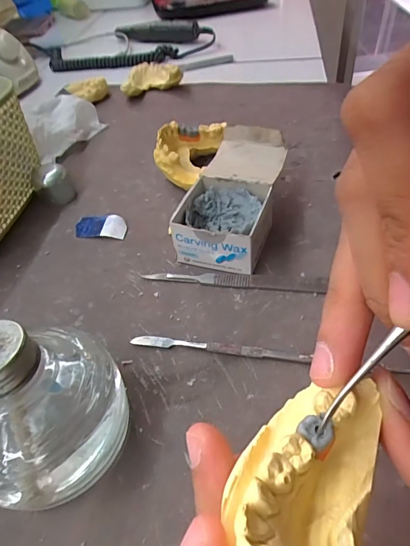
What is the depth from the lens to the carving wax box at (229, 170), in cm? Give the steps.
Edge pixels: (241, 125), (210, 269)
Real span across the line of sight ≈ 10.6 cm
Apparent span = √((241 − 210)² + (269 − 125)²) = 147 px
Focal length ≈ 390 px
Distance = focal length × real span / apparent span = 390 × 10.6 / 147 = 28.1 cm
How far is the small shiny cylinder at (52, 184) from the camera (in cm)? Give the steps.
Edge pixels: (33, 184), (73, 184)
Real span across the line of sight ≈ 3.4 cm
Apparent span = 73 − 33 = 40 px
Distance = focal length × real span / apparent span = 390 × 3.4 / 40 = 33.1 cm
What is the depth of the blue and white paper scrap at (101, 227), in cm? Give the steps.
Edge pixels: (75, 225), (127, 227)
Real span across the line of sight ≈ 4.0 cm
Apparent span = √((127 − 75)² + (227 − 225)²) = 52 px
Distance = focal length × real span / apparent span = 390 × 4.0 / 52 = 30.0 cm
